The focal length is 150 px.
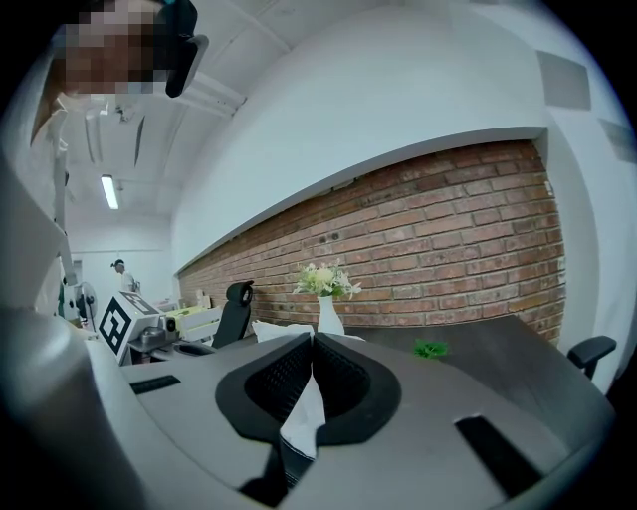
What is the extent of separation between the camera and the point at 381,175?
0.581 meters

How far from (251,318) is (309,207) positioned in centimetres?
98.0

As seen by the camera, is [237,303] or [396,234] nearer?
[396,234]

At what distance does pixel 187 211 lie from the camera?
1.771 m

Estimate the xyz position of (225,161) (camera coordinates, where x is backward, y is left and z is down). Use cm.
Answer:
(-109.8, 81.5, -87.1)

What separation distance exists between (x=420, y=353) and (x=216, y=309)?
1433mm

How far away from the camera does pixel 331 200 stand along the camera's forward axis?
71.8 cm

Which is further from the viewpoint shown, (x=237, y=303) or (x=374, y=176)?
(x=237, y=303)

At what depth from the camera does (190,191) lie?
1708mm

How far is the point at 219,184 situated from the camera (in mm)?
1139

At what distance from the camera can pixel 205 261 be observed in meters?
1.678

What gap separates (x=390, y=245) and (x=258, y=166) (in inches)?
34.97

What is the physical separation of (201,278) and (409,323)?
2.374 m

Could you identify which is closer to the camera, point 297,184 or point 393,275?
point 393,275

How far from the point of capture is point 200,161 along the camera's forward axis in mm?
1521

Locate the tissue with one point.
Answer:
[301, 417]

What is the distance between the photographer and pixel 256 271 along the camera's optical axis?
1.069 meters

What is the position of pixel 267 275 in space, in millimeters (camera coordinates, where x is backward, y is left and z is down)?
(-1001, 334, 119)
